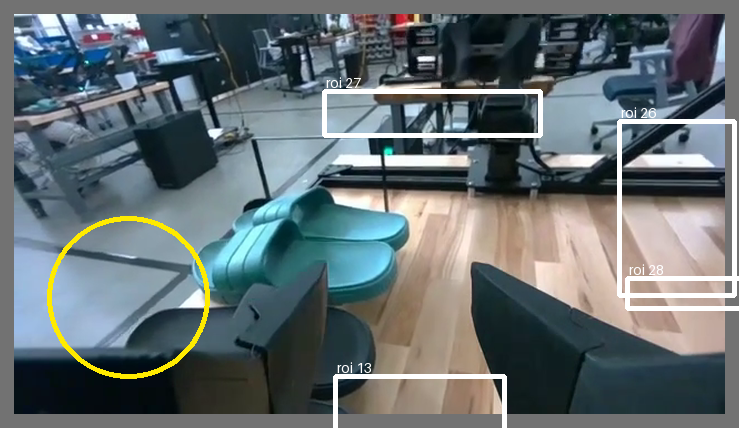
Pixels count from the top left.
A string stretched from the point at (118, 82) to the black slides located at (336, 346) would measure 4.1 m.
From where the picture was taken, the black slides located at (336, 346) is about 0.3 m away.
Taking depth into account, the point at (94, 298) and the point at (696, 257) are 2.6 m apart.
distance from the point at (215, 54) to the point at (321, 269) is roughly 4.9 m
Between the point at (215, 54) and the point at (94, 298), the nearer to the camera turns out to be the point at (94, 298).
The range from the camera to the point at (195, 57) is 4.0 m.
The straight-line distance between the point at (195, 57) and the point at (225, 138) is 0.9 m.
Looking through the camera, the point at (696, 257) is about 0.5 m away.
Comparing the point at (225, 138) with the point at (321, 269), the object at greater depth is the point at (225, 138).
